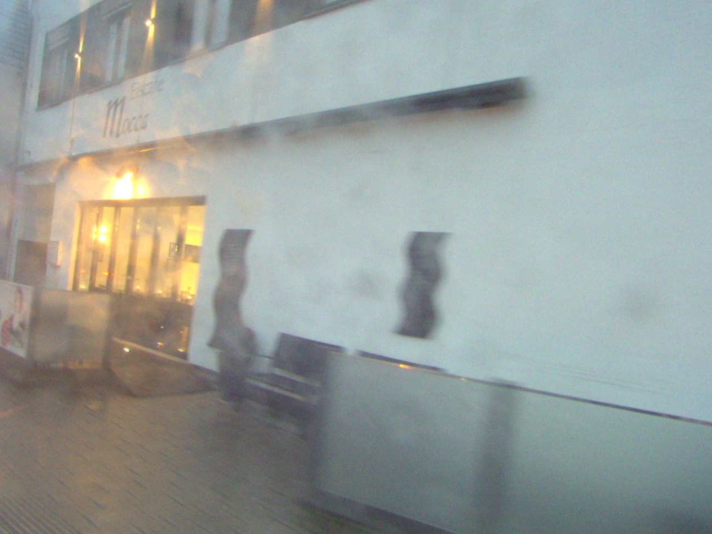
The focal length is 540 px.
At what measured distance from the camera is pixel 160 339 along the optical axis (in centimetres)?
849

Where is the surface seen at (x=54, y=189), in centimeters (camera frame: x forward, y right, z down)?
(1241, -711, -176)

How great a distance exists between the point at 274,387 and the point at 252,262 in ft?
5.53

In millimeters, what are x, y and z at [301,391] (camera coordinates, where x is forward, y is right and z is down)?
(6015, -615, 1351)

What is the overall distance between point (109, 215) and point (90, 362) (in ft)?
20.4

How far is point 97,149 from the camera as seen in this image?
10.1 m

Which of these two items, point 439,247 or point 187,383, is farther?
point 187,383

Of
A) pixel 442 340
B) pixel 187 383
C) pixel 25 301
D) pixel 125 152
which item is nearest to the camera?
pixel 442 340

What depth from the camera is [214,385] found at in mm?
6955

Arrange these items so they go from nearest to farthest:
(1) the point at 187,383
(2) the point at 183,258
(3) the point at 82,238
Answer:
(1) the point at 187,383 < (2) the point at 183,258 < (3) the point at 82,238

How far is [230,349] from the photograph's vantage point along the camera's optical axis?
21.0 feet

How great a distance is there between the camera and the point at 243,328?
21.6 feet

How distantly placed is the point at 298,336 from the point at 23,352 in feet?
10.5

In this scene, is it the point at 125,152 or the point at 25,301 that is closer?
the point at 25,301

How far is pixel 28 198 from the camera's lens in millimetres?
12430

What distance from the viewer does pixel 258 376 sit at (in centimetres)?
665

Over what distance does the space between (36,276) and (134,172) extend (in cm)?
570

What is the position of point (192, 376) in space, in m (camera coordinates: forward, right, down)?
(7.32, -2.28, 1.46)

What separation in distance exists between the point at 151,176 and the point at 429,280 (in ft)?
18.2

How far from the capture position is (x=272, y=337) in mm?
6674

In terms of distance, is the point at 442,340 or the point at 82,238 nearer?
the point at 442,340

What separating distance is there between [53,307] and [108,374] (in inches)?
40.1

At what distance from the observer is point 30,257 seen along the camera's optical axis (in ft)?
40.9
